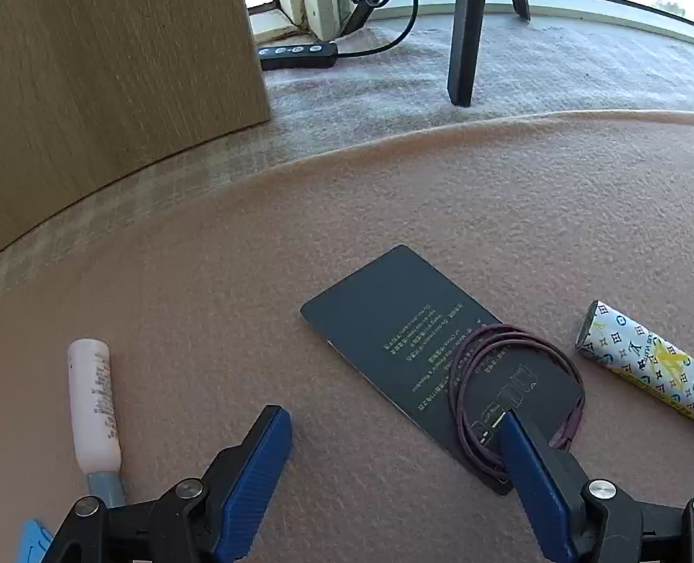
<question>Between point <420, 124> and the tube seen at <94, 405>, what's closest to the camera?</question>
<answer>tube seen at <94, 405></answer>
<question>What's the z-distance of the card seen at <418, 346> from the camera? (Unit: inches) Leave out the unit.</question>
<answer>5.3</answer>
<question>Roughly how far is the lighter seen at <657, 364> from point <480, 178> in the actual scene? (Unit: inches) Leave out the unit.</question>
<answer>4.6</answer>
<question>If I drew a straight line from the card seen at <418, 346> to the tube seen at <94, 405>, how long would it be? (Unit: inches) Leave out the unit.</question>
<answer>5.1</answer>
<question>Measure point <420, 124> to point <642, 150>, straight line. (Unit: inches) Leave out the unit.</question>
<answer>5.6</answer>
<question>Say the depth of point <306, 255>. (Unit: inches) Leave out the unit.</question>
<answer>6.4</answer>
